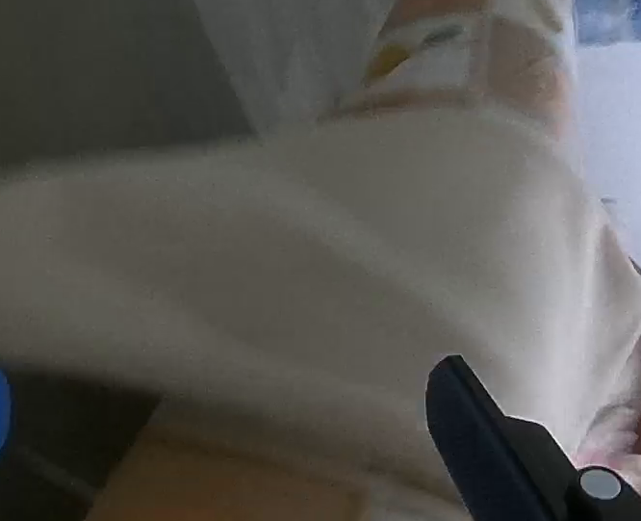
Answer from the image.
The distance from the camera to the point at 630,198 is 2.427m.
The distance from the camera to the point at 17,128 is 0.458m.
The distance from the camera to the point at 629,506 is 0.072m.
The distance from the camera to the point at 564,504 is 0.078m.
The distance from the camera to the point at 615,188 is 2.410m.
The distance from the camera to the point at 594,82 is 2.062m.
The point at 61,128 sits 0.502m from the camera.
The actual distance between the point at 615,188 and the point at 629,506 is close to 2.687m.
